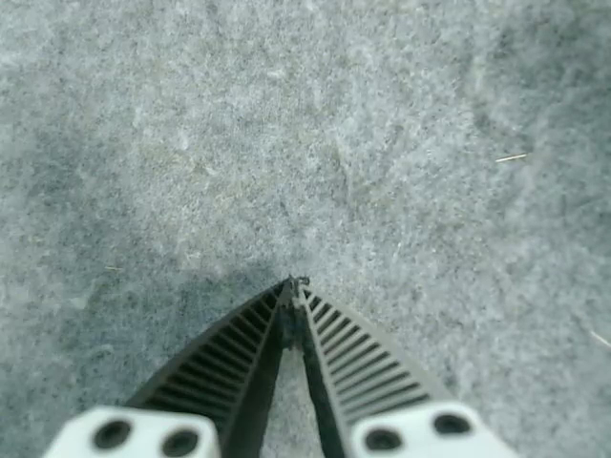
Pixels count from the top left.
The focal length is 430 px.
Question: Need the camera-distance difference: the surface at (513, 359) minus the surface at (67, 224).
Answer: -2.7 cm

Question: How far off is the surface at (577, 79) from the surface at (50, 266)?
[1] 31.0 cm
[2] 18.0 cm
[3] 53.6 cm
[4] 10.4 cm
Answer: [2]

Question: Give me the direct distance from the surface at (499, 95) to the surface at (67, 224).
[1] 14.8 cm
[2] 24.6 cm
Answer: [1]

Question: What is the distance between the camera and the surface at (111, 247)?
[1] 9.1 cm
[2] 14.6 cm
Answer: [2]

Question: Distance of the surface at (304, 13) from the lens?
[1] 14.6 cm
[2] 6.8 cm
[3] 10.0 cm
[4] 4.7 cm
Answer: [1]

